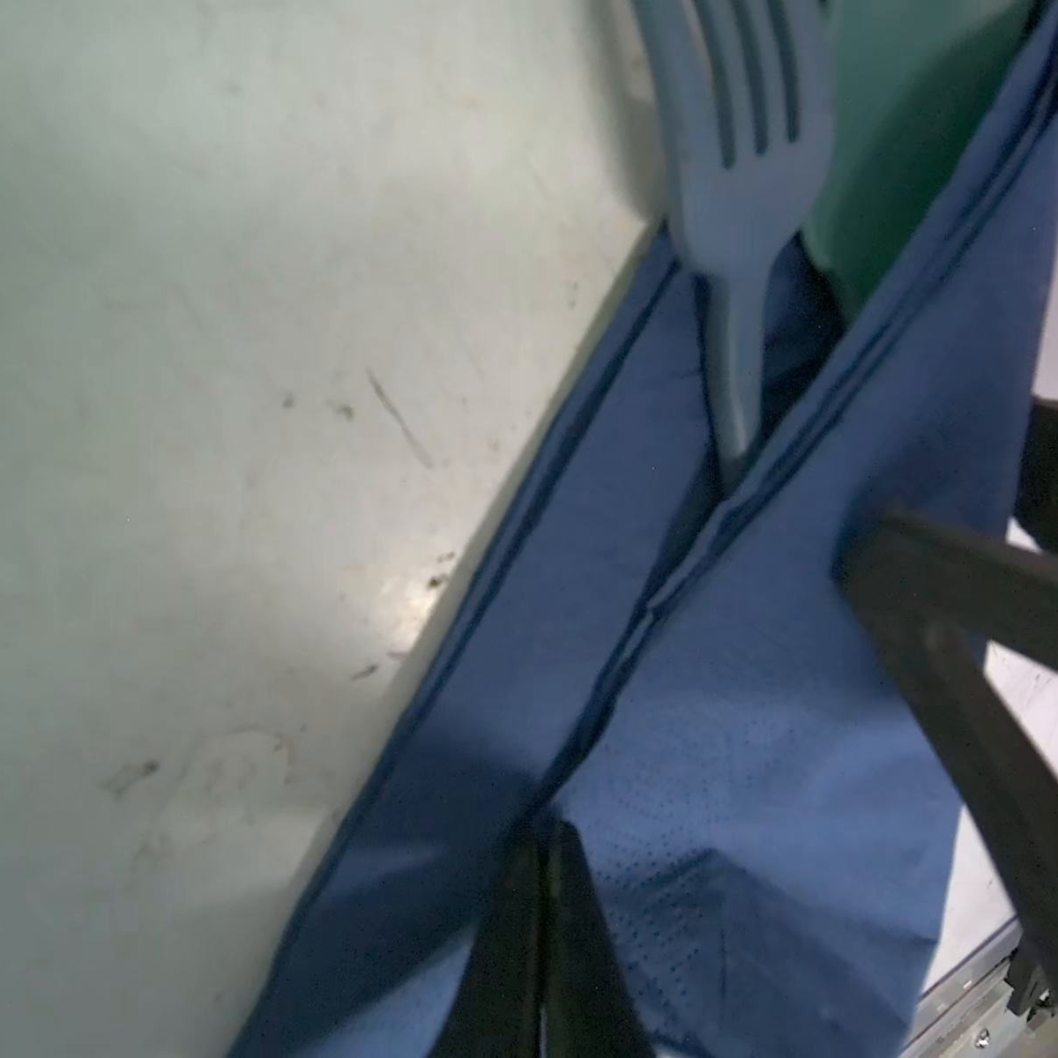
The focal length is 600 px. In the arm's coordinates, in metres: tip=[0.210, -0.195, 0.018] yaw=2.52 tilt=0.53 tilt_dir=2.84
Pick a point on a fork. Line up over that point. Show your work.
Fork: pixel (741, 90)
Where the gripper would land: (521, 835)
Gap right in the picture ≈ 0.020 m
Gap up in the picture ≈ 0.099 m
Picture right, in the arm's axes = (cos(yaw), sin(yaw)) = (cos(2.52), sin(2.52)) = (-0.813, 0.582)
Picture up, in the arm's axes = (-sin(yaw), cos(yaw)) = (-0.582, -0.813)
Move = gap right × picture right + gap up × picture up = 0.020 × (-0.813, 0.582) + 0.099 × (-0.582, -0.813) = (-0.074, -0.069) m
New position = tip + move = (0.210, -0.195) + (-0.074, -0.069) = (0.136, -0.264) m
Length of the move = √((-0.074)² + (-0.069)²) = 0.101 m
Lined up before the move (within 0.02 m)? 0.101 ≥ 0.02, so no
